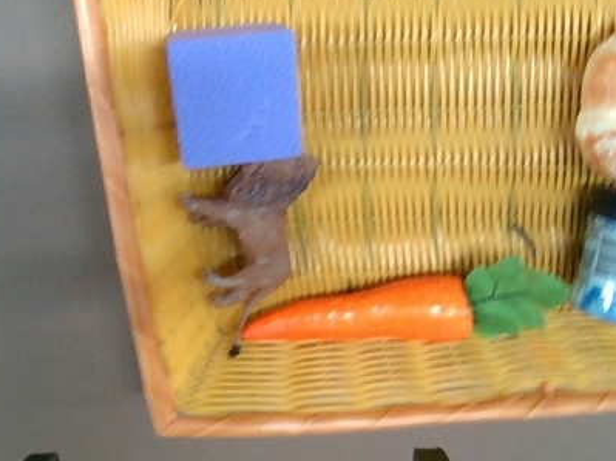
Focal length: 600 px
[request] need width of the purple block at (233, 76)
A: 4.8 inches
B: 19.4 inches
C: 2.4 inches
D: 9.6 inches
[reply] C
[request] Which of the carrot at (425, 307) and the purple block at (233, 76) is at the front, depth-wise?
A: the carrot
B: the purple block
[reply] B
